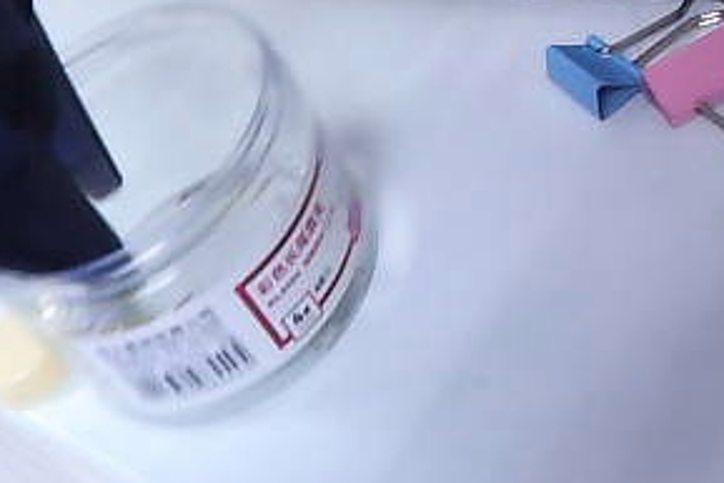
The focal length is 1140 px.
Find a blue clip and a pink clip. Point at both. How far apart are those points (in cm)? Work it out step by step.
Blue clip: at (599, 76), depth ≈ 30.6 cm
Pink clip: at (695, 76), depth ≈ 29.3 cm
Offset across the image ≈ 2.0 cm
Depth offset = 30.6 - 29.3 = 1.3 cm
Total distance = √(offset across the image² + depth offset²) = √(2.0² + 1.3²) = 2.4 cm
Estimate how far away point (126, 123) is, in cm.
33.5
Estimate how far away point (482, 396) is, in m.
0.274
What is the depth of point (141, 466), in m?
0.312
